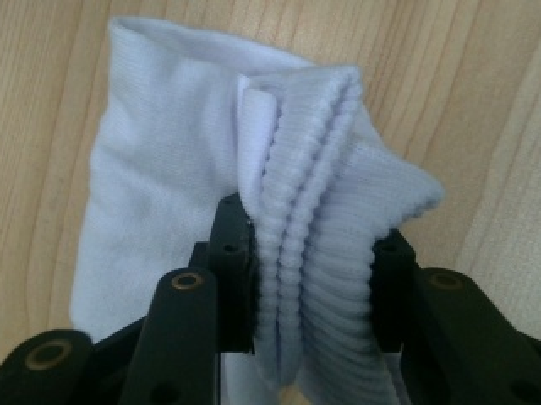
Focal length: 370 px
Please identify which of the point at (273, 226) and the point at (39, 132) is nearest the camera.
The point at (273, 226)
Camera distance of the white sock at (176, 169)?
10.1 centimetres
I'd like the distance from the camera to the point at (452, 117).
10.8 centimetres
